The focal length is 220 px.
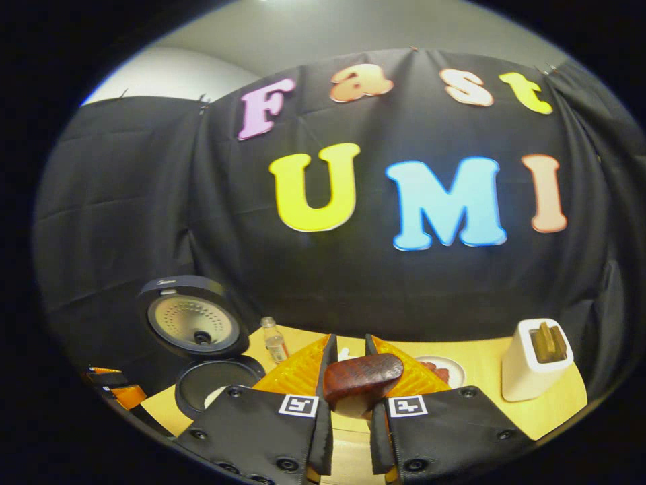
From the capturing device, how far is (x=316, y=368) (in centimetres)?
8.9

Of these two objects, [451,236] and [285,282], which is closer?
[451,236]

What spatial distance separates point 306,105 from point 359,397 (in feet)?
3.160

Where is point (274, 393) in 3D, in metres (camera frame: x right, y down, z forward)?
(-0.022, 0.066, 0.064)

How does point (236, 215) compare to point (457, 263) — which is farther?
point (236, 215)

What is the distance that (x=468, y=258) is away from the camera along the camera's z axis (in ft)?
1.788

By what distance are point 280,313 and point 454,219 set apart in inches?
30.64

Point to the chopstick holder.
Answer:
[533, 360]

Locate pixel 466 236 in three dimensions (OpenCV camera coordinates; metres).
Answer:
(0.420, -0.024, 0.539)

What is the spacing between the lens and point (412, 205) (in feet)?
1.955

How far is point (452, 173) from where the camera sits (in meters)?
0.535

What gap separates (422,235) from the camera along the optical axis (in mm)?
598

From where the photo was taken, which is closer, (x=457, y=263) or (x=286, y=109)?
(x=457, y=263)

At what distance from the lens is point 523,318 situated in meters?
0.462

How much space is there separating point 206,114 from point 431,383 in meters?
1.605

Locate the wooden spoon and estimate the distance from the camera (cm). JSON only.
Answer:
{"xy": [363, 378], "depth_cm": 6.4}

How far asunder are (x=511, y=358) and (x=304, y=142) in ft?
3.337

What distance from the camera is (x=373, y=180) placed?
0.642m

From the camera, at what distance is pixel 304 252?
2.553 feet
